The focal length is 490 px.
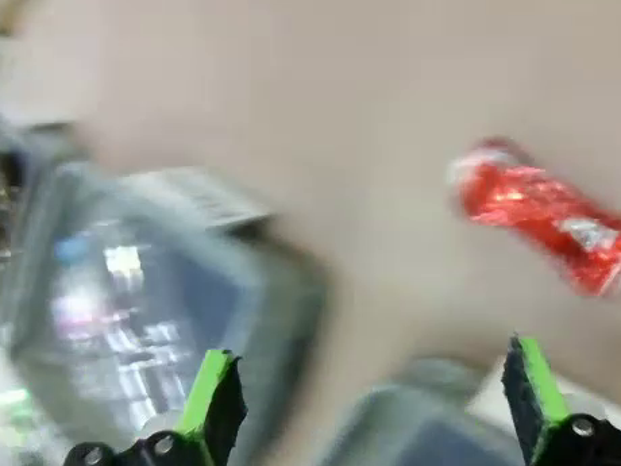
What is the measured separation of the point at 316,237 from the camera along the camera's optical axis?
390mm

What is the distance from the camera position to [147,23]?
1.762 feet

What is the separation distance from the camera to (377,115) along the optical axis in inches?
14.71

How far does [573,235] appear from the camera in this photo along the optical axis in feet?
0.83

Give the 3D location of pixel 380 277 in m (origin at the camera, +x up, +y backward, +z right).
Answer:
(-0.033, -0.360, 0.051)

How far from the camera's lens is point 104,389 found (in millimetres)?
461

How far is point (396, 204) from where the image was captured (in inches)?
14.12

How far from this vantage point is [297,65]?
417 millimetres

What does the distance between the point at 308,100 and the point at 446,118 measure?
4.80 inches

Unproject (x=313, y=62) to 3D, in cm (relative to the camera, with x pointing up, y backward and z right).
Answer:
(14.6, -40.8, 0.1)

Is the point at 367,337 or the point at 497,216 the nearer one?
the point at 497,216

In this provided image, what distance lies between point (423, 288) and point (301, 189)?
12.9 cm

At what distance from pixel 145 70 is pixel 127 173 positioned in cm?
12.0

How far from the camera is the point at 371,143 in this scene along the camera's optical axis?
0.37 metres

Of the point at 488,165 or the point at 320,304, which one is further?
the point at 320,304

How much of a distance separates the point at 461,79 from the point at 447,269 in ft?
0.46

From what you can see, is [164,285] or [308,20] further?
[164,285]

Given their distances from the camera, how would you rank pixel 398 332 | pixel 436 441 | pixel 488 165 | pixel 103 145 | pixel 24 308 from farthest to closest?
pixel 103 145
pixel 24 308
pixel 398 332
pixel 436 441
pixel 488 165

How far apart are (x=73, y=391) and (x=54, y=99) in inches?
16.39

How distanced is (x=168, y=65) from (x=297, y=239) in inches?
10.32

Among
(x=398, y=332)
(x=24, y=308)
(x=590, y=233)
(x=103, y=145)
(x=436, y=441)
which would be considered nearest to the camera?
(x=590, y=233)

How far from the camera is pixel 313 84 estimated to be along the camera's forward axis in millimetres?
406

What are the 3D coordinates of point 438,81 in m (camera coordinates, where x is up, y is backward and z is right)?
(0.114, -0.350, 0.094)
